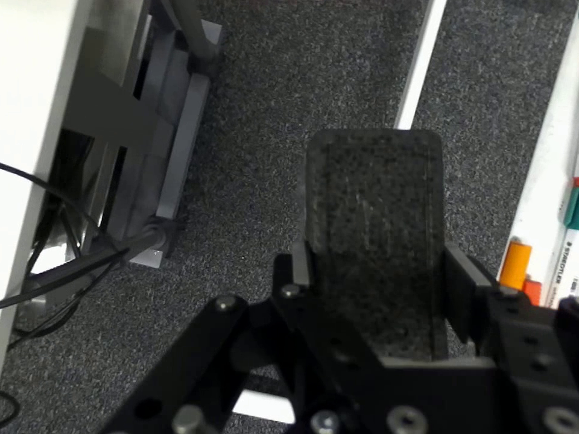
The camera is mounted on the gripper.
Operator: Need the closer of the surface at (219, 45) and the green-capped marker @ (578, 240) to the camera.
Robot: The green-capped marker @ (578, 240)
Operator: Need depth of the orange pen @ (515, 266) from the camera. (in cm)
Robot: 32.8 cm
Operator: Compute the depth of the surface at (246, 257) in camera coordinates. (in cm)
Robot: 110.2 cm
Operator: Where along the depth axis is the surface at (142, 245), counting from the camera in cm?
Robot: 81.0 cm
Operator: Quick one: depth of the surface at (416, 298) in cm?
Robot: 15.4 cm
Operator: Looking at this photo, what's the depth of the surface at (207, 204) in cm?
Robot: 108.5 cm
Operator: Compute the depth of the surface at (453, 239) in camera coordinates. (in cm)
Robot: 114.1 cm
